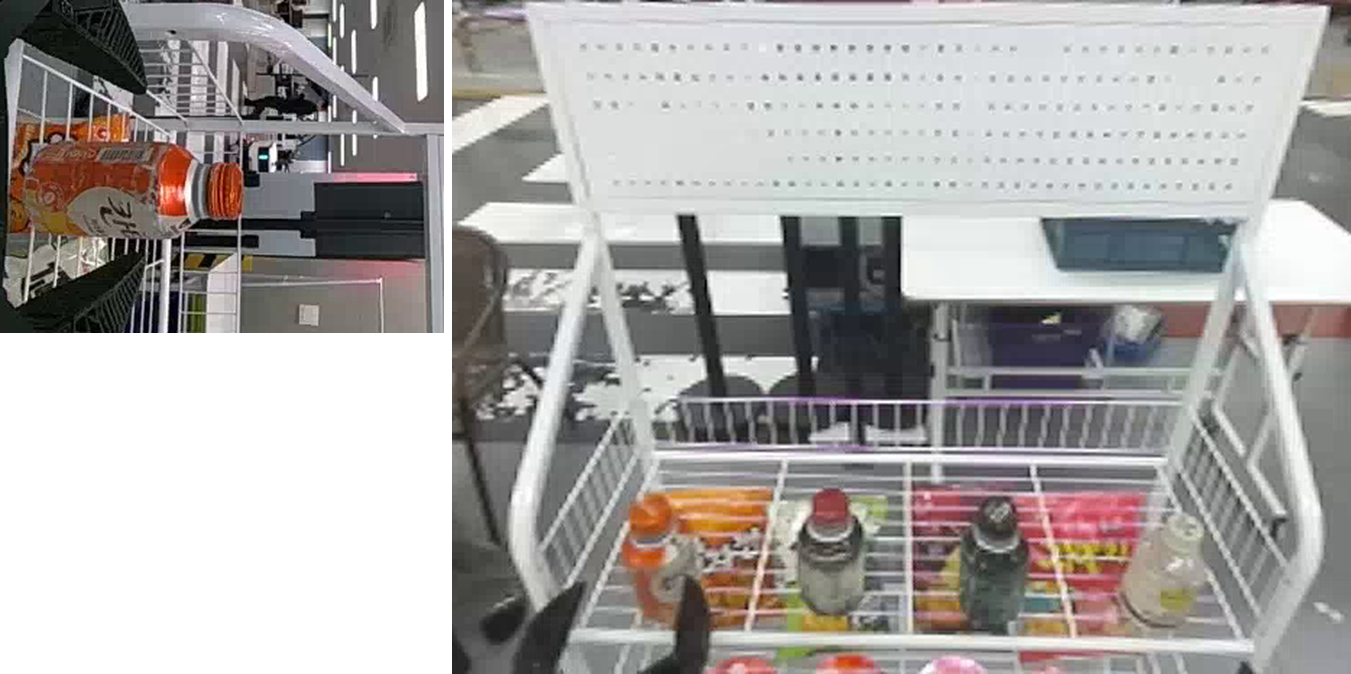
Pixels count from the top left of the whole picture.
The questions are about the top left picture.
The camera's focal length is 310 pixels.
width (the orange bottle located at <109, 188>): 6.0 cm
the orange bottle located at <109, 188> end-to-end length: 13.4 cm
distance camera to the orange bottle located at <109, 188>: 18.2 cm
